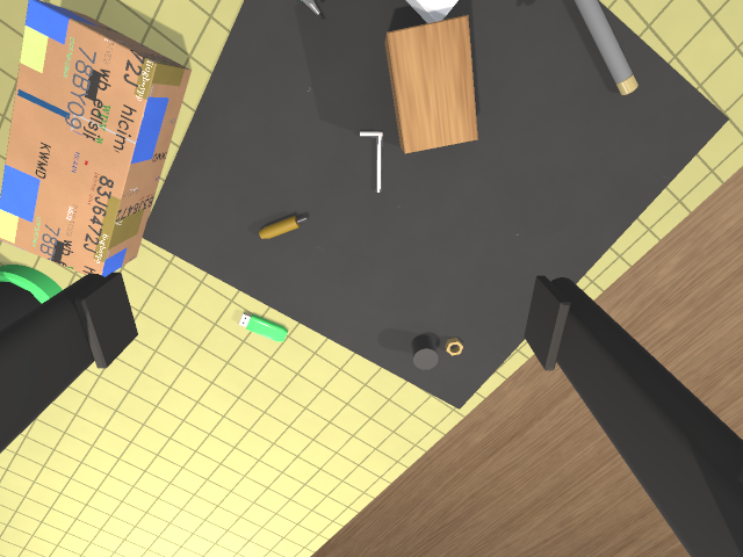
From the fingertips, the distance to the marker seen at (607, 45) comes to 34.6 cm.
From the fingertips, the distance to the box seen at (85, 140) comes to 30.3 cm.
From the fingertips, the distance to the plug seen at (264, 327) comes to 33.8 cm.
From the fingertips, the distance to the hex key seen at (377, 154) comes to 27.9 cm.
